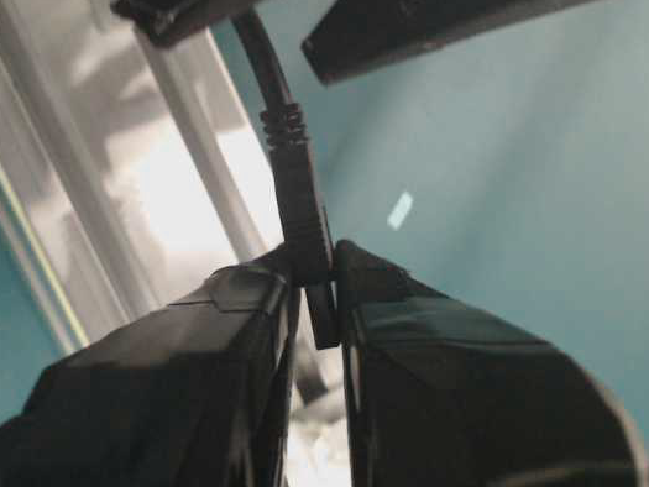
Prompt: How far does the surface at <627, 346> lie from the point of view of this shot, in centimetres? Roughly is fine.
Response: That's 30cm.

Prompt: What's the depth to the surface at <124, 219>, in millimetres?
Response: Looks like 173mm.

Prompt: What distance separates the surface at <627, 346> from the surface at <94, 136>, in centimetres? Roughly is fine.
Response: About 22cm, straight-line.

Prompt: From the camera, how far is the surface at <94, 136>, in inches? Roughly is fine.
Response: I'd estimate 7in.

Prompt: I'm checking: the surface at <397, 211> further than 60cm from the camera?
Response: no

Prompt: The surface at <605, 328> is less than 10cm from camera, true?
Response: no

